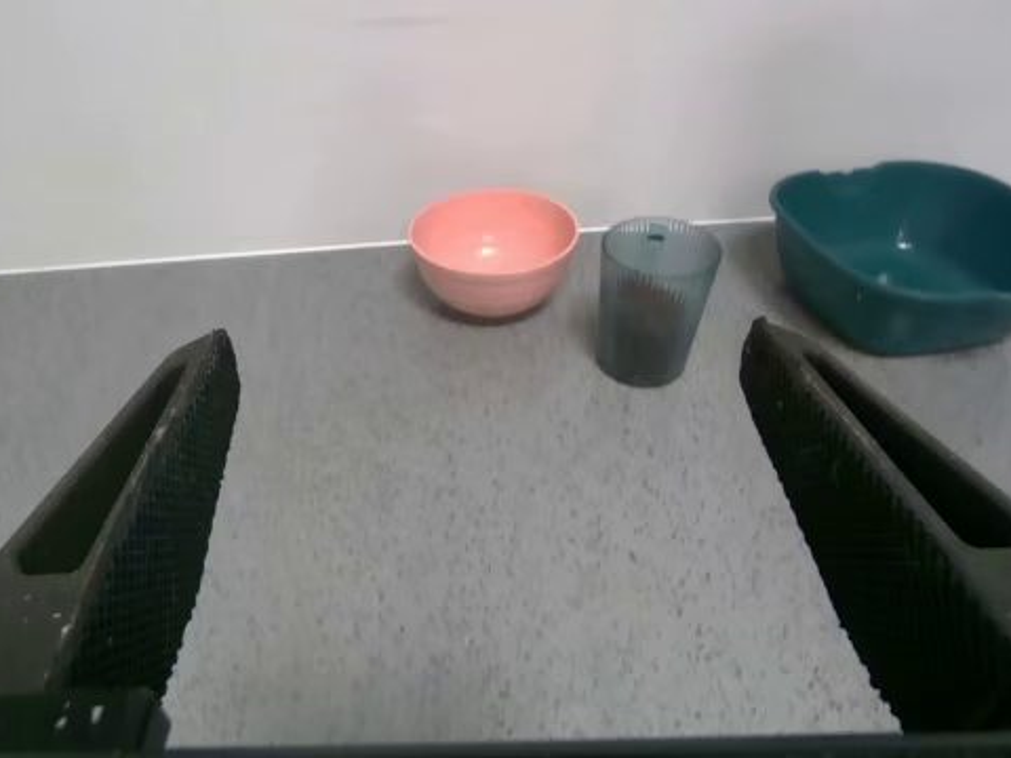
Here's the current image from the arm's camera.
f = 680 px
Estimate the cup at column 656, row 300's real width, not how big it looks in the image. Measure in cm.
7.4 centimeters
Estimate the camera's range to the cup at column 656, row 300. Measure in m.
0.478 meters
